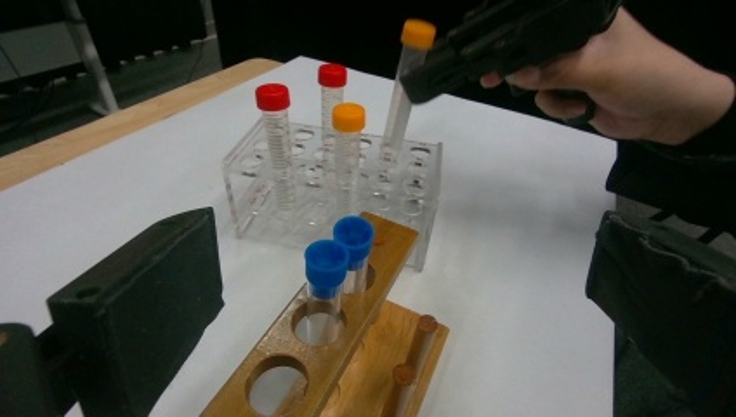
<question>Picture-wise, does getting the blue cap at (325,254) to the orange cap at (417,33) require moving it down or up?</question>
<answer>Up</answer>
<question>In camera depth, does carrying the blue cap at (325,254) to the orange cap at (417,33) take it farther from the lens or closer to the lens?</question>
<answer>Farther</answer>
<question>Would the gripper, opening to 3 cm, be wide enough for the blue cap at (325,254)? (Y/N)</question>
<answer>Y</answer>
